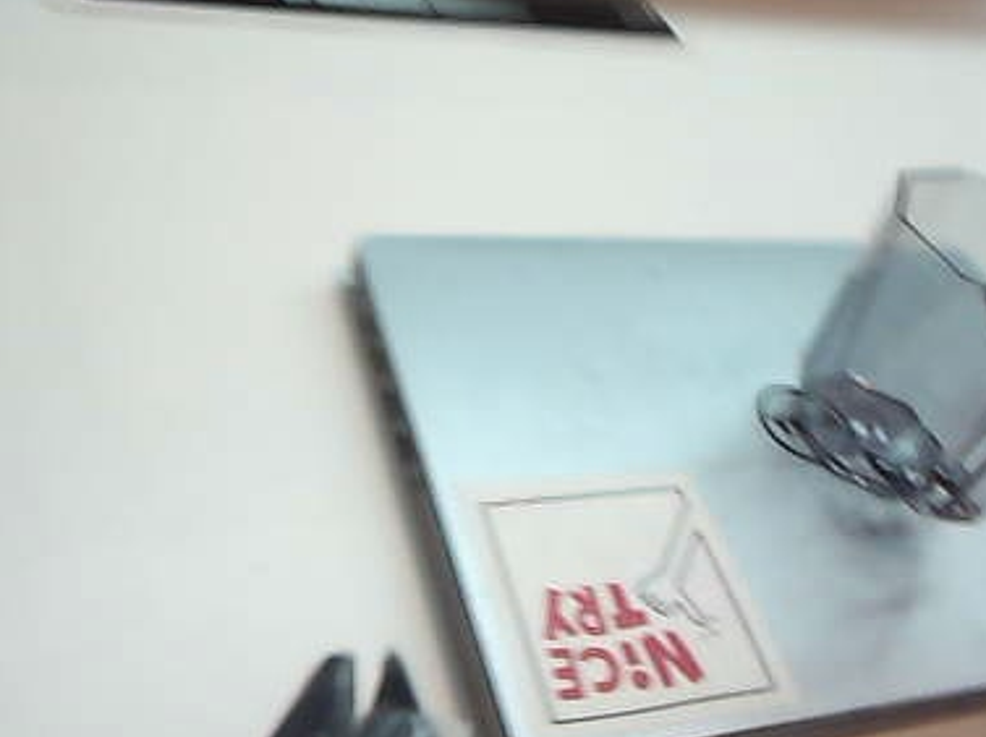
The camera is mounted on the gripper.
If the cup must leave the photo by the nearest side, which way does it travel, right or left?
right
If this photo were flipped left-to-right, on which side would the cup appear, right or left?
left
